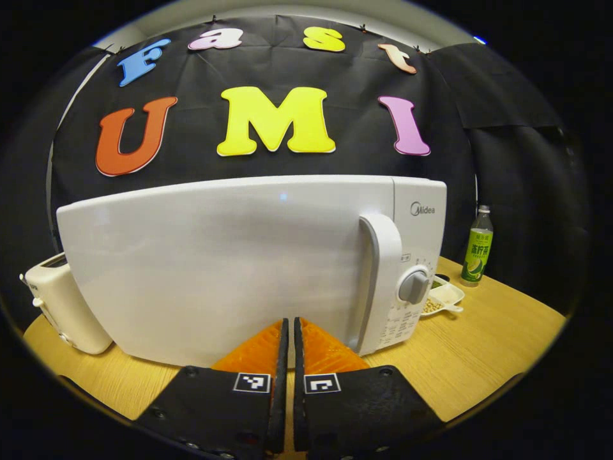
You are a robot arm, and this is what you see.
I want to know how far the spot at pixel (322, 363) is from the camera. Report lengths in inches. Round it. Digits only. 3
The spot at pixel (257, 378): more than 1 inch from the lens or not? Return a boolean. true
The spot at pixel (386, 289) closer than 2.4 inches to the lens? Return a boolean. false
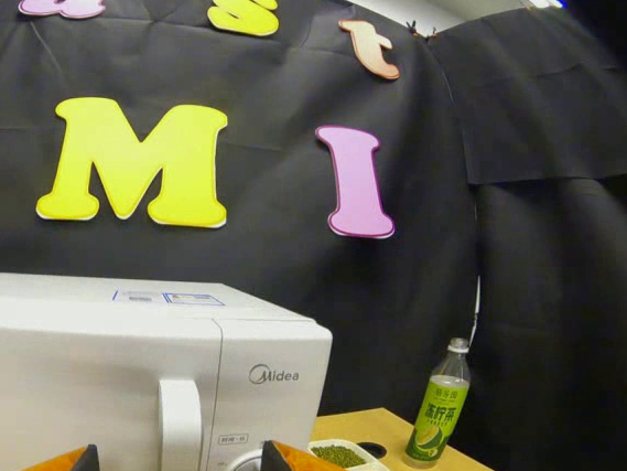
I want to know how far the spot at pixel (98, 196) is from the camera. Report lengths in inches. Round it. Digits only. 20
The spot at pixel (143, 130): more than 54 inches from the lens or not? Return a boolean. false
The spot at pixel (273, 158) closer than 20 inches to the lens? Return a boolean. false
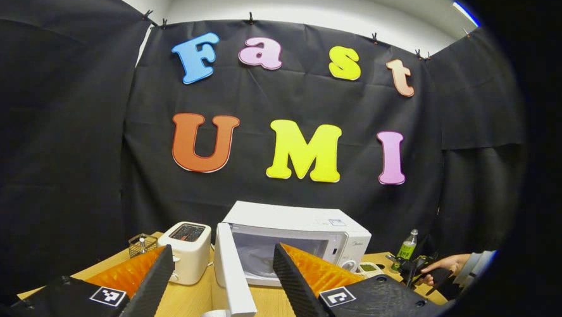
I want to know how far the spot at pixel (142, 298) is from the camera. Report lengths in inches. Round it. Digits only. 2
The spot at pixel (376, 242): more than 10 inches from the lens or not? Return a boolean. true
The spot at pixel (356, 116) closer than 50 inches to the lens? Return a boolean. true
